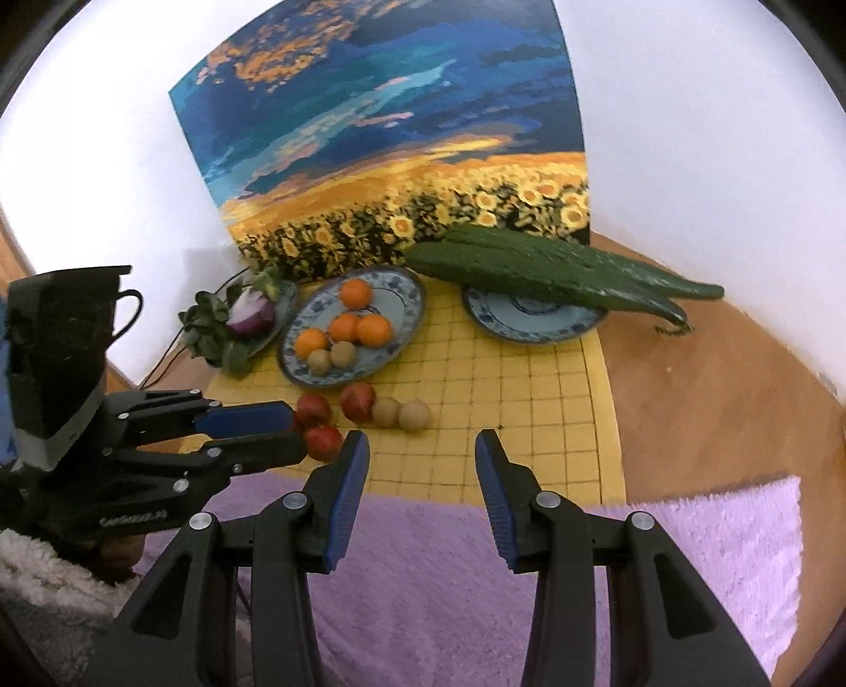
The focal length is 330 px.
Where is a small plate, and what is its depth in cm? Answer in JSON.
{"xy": [397, 291], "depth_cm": 35.8}
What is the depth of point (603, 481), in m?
0.181
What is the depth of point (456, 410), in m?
0.251
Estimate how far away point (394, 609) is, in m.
0.157
